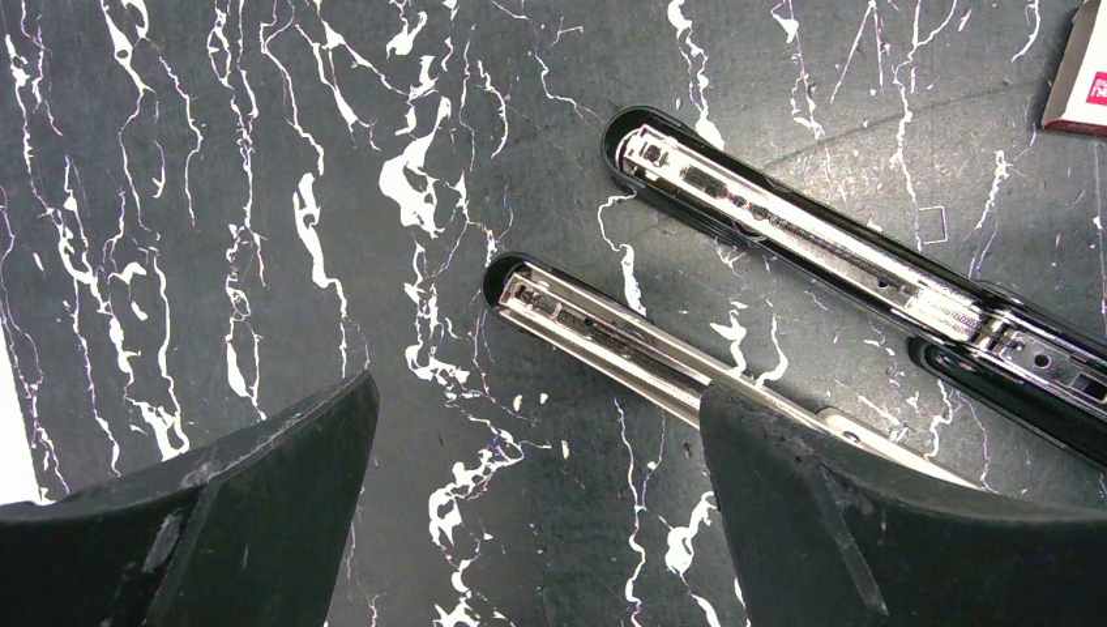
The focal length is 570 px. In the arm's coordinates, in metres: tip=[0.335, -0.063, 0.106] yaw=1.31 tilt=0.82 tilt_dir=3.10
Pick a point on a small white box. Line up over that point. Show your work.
Small white box: pixel (1073, 114)
Spot straight below the gripper: (577, 350)
Gap right in the image ≈ 0.161 m
Gap up in the image ≈ 0.081 m
Image right, in the arm's axes = (cos(yaw), sin(yaw)) = (cos(1.31), sin(1.31)) = (0.258, 0.966)
Image up, in the arm's axes = (-sin(yaw), cos(yaw)) = (-0.966, 0.258)
Move = gap right · image right + gap up · image up = 0.161 · (0.258, 0.966) + 0.081 · (-0.966, 0.258) = (-0.037, 0.176) m
Goal = tip + move = (0.335, -0.063) + (-0.037, 0.176) = (0.298, 0.113) m
Length of the move = √((-0.037)² + 0.176²) = 0.180 m
Lined up already (within 0.02 m)? 0.180 ≥ 0.02, so no
